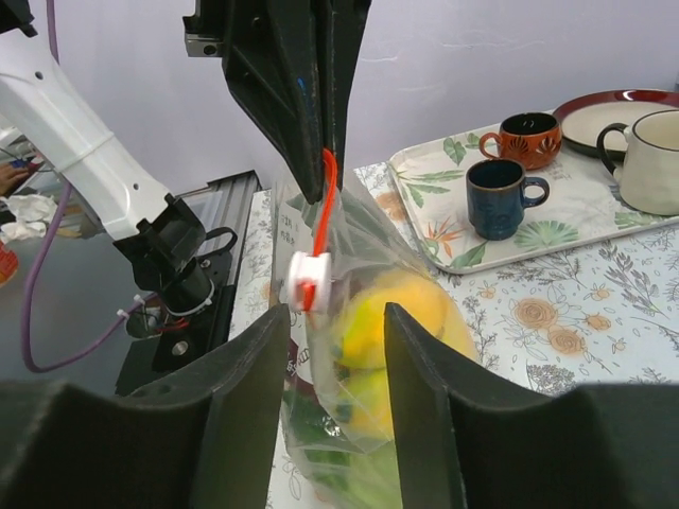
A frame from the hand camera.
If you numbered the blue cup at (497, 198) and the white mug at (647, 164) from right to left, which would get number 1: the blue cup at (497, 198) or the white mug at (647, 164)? the white mug
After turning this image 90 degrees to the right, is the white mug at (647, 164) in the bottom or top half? bottom
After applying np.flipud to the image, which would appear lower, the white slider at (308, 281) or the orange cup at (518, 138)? the orange cup
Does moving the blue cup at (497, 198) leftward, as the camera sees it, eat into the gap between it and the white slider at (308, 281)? yes
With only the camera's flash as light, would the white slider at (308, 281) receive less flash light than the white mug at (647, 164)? no
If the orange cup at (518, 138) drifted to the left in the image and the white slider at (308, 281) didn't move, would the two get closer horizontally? yes
